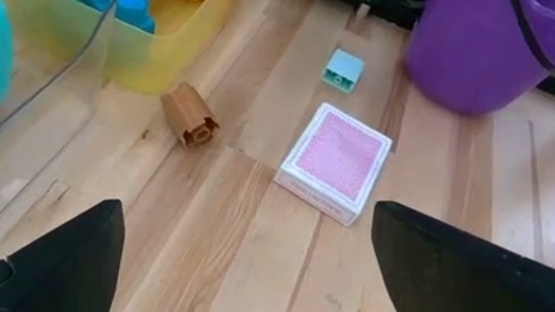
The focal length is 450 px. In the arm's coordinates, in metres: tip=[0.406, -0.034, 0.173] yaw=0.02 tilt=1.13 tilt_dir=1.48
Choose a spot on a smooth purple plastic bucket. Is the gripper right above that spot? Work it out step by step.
Smooth purple plastic bucket: pixel (524, 4)
Going straight down, the gripper lands: below the picture
Gap right in the picture ≈ 0.233 m
Gap up in the picture ≈ 0.244 m
Picture right, in the arm's axes = (cos(yaw), sin(yaw)) = (cos(0.02), sin(0.02)) = (1.000, 0.020)
Picture up, in the arm's axes = (-sin(yaw), cos(yaw)) = (-0.020, 1.000)
Move = gap right × picture right + gap up × picture up = 0.233 × (1.000, 0.020) + 0.244 × (-0.020, 1.000) = (0.228, 0.249) m
Goal = tip + move = (0.406, -0.034) + (0.228, 0.249) = (0.634, 0.215) m
Length of the move = √(0.228² + 0.249²) = 0.338 m
Lined up (within 0.02 m)? 0.338 ≥ 0.02, so no
